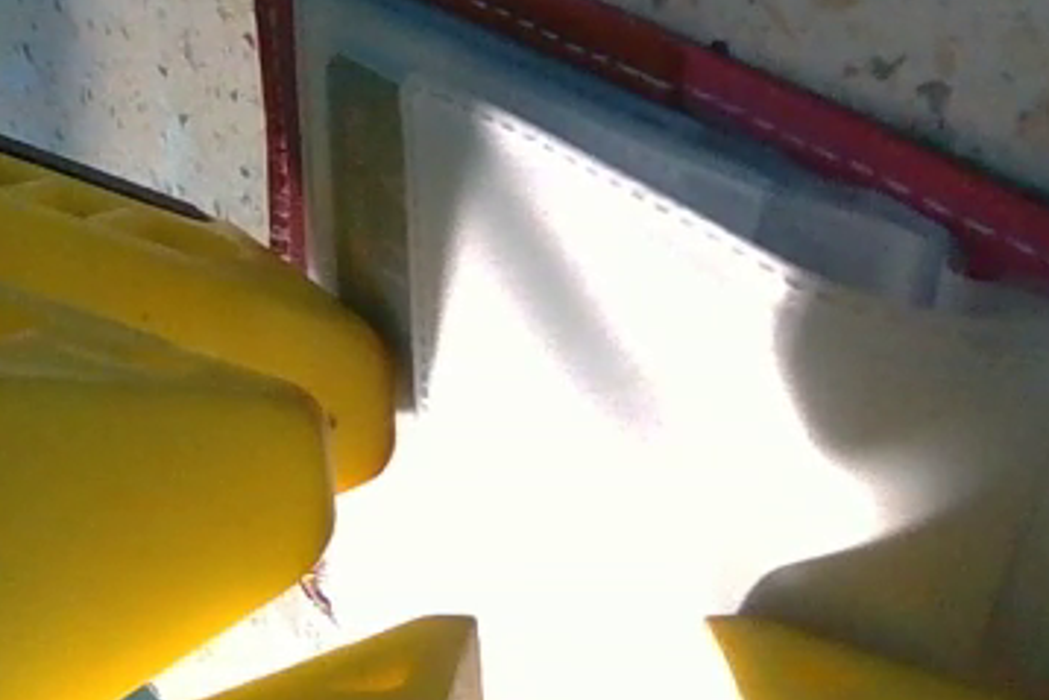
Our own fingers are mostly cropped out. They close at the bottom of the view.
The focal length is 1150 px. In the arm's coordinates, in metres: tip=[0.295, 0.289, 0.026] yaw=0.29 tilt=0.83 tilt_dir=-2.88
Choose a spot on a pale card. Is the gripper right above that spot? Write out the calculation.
Pale card: at (602, 382)
Going straight down, the gripper lands at: (686, 605)
Gap right in the image ≈ -0.010 m
Gap up in the image ≈ 0.018 m
Image right, in the arm's axes = (cos(yaw), sin(yaw)) = (cos(0.29), sin(0.29)) = (0.958, 0.286)
Image up, in the arm's axes = (-sin(yaw), cos(yaw)) = (-0.286, 0.958)
Move = gap right × image right + gap up × image up = -0.010 × (0.958, 0.286) + 0.018 × (-0.286, 0.958) = (-0.015, 0.014) m
Target = tip + move = (0.295, 0.289) + (-0.015, 0.014) = (0.280, 0.303) m
Length of the move = √((-0.015)² + 0.014²) = 0.021 m
Lined up (within 0.02 m)? 0.021 ≥ 0.02, so no
